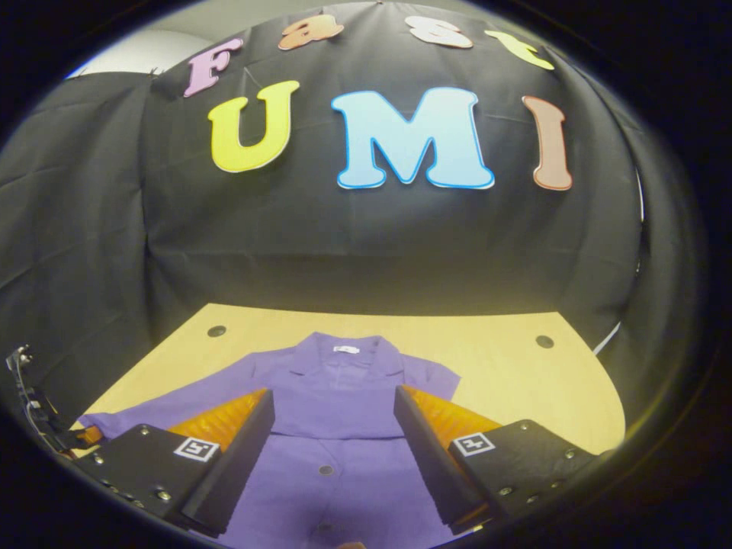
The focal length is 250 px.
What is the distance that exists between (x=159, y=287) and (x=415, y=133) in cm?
105.2

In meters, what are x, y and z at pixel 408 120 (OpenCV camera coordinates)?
(0.110, -0.393, 0.449)

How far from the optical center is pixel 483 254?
0.55 m

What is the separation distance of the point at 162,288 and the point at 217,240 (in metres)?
0.42

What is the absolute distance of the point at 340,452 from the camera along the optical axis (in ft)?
0.83

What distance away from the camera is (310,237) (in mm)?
588

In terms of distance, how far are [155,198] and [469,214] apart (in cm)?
99.3

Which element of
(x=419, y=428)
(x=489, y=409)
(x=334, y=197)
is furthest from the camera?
(x=334, y=197)

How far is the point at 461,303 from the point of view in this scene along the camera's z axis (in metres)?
0.61

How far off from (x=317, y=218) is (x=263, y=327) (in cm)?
34.2

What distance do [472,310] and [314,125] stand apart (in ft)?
2.22

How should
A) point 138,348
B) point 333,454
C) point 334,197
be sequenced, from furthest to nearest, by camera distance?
point 138,348, point 334,197, point 333,454

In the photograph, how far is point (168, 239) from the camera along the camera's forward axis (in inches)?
25.24

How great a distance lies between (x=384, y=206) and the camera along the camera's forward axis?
20.92 inches

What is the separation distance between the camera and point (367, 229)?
0.56 meters

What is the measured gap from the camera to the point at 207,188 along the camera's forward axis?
57.4 cm

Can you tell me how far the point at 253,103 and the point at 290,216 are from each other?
430mm

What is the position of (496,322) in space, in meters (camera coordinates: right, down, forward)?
(0.356, 0.142, 0.582)

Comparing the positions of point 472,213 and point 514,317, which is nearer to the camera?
point 472,213

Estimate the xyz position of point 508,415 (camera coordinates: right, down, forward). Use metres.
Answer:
(0.264, 0.273, 0.307)

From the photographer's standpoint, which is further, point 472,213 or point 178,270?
point 178,270

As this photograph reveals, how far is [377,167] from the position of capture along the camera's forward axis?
50.3cm
